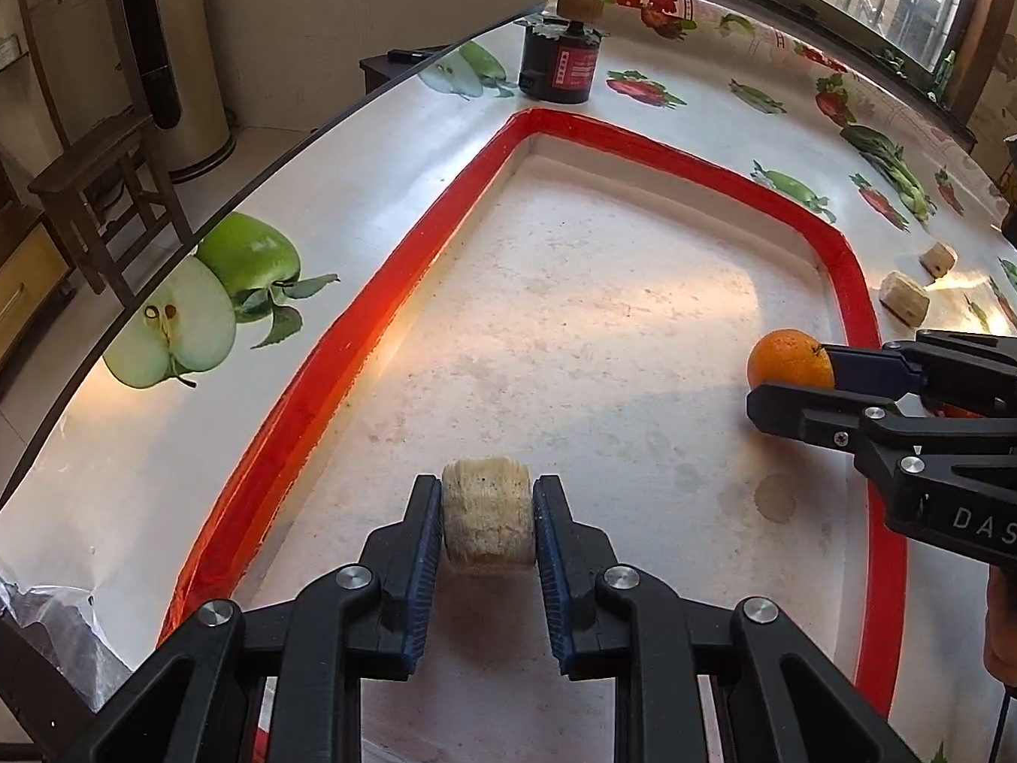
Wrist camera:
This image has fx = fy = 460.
Does the width of the pale round chunk exceed 1 cm?
yep
From this vantage point, how far off is the red-edged tray?
19.0 cm from the camera.
Which of the two, the black can or the pale round chunk, is further from the camera?
The black can is deeper.
